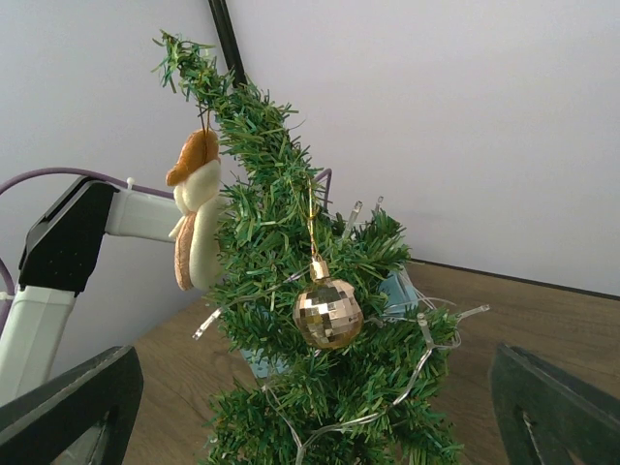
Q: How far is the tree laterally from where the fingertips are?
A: Right 0.022 m
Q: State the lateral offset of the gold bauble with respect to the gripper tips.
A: Right 0.007 m
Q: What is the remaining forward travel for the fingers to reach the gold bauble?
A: 0.081 m
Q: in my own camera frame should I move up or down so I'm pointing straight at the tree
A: Down
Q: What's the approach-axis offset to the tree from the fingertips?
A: 0.108 m
